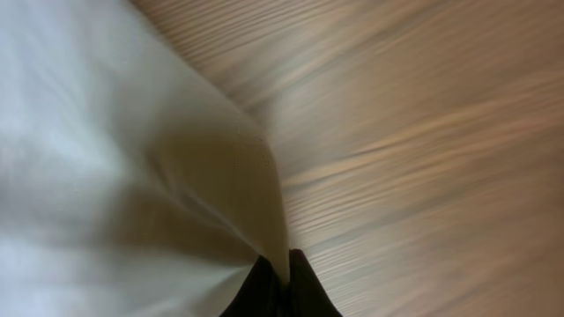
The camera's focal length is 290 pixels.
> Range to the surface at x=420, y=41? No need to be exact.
~251 millimeters
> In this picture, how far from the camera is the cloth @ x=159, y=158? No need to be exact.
~246 millimeters
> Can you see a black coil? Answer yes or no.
no
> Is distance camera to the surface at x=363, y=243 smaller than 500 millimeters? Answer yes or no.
yes
